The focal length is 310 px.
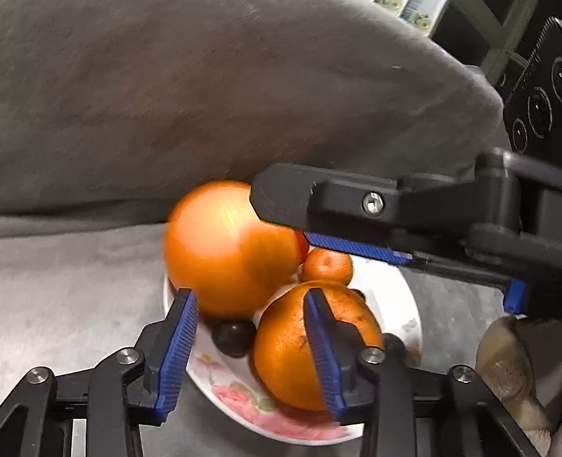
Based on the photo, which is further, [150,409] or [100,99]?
[100,99]

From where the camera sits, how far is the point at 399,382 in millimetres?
68

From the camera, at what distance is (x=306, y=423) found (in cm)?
14.1

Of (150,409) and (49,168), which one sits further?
(49,168)

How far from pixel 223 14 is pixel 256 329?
164 mm

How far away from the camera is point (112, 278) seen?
173 mm

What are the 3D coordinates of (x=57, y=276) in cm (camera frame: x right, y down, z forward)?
(-13.8, 3.2, 15.6)

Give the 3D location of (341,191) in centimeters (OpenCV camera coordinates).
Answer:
(1.6, -0.9, 7.9)

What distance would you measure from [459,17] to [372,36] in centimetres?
147.2

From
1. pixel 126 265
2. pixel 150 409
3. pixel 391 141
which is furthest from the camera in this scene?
pixel 391 141

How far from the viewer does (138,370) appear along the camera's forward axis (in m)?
0.071

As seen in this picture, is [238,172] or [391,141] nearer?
[238,172]

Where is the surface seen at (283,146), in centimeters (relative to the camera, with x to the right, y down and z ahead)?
(0.2, -5.7, 21.4)

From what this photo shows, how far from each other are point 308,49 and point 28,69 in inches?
5.99

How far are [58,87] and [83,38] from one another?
0.091 feet

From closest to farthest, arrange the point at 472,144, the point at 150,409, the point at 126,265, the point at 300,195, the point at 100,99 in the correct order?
the point at 150,409, the point at 300,195, the point at 100,99, the point at 126,265, the point at 472,144

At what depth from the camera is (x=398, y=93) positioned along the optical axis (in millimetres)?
230

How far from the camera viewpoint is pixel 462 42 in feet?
3.938

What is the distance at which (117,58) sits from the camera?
11.4 centimetres

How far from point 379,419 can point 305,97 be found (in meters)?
0.182

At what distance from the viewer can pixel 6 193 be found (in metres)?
0.138

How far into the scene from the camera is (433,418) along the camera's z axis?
0.223 ft

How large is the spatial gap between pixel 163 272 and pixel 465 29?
1.723 m
